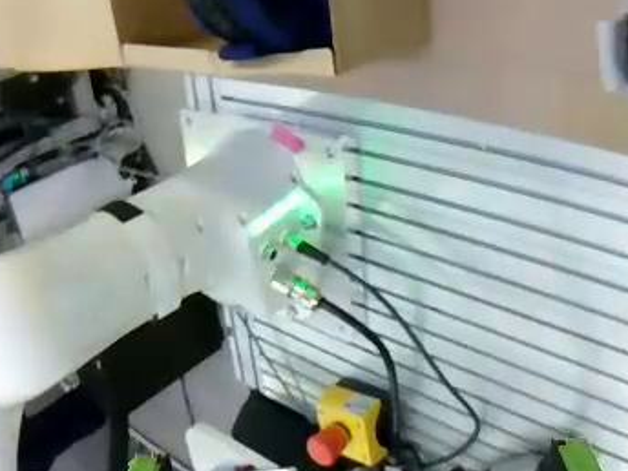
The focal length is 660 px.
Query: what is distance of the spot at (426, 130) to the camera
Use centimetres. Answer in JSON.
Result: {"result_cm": 52.7}
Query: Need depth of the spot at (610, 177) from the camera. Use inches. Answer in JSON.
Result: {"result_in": 18.2}
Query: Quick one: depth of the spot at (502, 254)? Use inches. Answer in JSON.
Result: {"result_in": 21.2}
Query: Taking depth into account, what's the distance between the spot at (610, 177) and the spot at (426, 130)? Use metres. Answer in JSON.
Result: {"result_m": 0.151}
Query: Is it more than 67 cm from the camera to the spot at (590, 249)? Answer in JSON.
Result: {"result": false}
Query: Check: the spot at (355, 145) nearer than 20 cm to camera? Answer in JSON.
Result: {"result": false}
